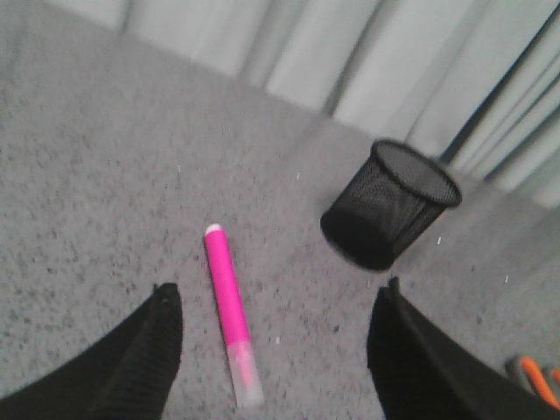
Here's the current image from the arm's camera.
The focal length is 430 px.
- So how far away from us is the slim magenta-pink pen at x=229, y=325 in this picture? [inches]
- about 10.8in
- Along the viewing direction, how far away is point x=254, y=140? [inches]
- about 19.3in
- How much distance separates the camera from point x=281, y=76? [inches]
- about 23.2in
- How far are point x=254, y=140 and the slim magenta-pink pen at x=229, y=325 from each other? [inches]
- about 10.3in
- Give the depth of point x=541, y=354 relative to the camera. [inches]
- about 16.7in
